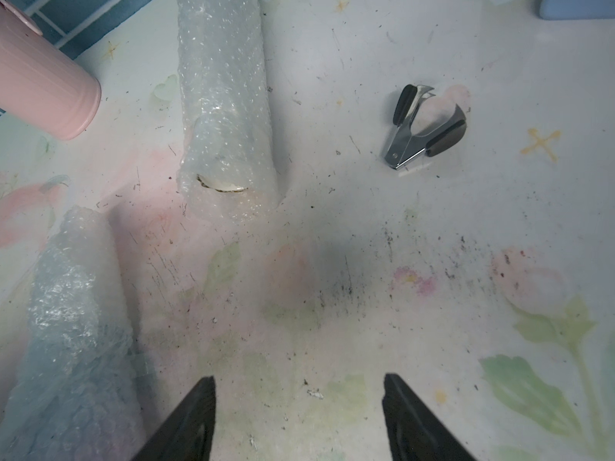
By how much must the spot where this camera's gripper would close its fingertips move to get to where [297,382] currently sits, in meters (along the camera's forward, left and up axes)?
(0.096, 0.003, -0.052)

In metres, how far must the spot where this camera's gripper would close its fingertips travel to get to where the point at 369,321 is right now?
0.108

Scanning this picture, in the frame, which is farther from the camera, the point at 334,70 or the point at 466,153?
the point at 334,70

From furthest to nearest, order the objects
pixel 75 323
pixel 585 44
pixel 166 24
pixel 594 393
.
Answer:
pixel 166 24
pixel 585 44
pixel 75 323
pixel 594 393

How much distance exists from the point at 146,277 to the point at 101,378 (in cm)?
9.2

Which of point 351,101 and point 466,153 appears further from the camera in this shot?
point 351,101

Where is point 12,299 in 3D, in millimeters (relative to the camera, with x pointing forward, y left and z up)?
(291, 361, -78)

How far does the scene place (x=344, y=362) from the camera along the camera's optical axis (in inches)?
7.33

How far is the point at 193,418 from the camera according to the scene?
7.1 cm

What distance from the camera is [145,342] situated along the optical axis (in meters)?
0.229

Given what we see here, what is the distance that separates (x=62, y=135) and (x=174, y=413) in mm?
415

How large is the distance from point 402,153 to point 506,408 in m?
0.167

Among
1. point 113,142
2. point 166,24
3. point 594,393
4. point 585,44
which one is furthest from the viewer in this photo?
point 166,24

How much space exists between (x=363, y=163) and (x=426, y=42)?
0.378 feet

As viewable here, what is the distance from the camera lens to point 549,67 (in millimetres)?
204

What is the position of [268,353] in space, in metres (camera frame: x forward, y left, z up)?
(0.200, 0.031, -0.091)

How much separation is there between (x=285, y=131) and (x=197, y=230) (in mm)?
123

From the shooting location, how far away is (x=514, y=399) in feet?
0.526

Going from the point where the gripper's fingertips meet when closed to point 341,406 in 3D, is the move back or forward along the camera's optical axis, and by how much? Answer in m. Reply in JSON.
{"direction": "forward", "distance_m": 0.086}

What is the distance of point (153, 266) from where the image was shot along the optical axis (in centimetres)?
24.8

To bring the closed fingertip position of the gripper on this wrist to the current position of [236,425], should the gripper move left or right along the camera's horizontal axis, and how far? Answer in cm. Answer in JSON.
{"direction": "left", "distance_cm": 5.0}

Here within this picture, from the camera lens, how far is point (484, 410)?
0.162 m

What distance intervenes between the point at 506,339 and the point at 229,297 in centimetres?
19.9

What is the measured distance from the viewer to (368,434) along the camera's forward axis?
171mm

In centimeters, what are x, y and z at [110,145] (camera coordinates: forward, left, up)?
(30.9, 24.5, 9.8)

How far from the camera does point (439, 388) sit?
17.0 centimetres

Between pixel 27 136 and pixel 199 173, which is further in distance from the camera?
pixel 27 136
